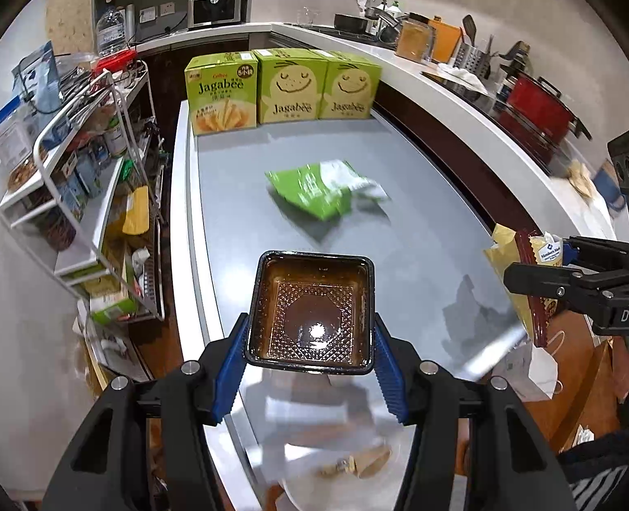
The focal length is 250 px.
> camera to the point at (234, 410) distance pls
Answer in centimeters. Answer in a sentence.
The scene depth at the point at (234, 410) is 14.9 centimeters.
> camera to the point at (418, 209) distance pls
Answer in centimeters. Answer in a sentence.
The scene depth at the point at (418, 209) is 29.5 centimeters.
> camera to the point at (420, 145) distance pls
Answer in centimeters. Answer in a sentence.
The scene depth at the point at (420, 145) is 38.3 centimeters.
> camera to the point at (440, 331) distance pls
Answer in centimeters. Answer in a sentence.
The scene depth at the point at (440, 331) is 20.7 centimeters.
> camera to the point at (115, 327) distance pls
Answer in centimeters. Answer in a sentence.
The scene depth at the point at (115, 327) is 62.6 centimeters.
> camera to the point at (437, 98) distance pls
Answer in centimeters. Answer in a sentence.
The scene depth at the point at (437, 98) is 28.6 centimeters.
